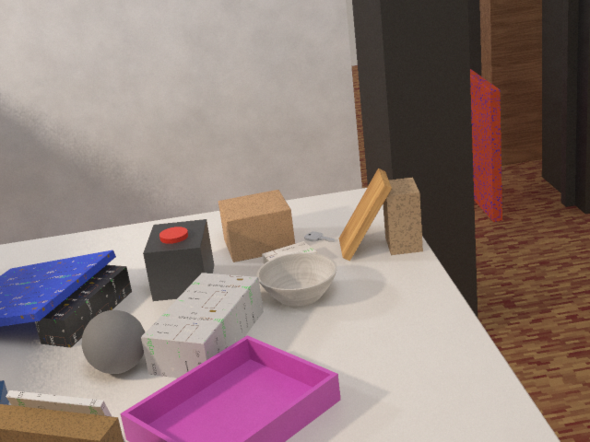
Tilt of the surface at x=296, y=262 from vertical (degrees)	29
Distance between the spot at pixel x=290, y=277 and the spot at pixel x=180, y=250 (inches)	5
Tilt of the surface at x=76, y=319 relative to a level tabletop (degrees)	90
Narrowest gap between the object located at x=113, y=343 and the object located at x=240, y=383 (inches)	3
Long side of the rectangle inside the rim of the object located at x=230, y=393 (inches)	6
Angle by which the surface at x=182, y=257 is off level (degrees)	90
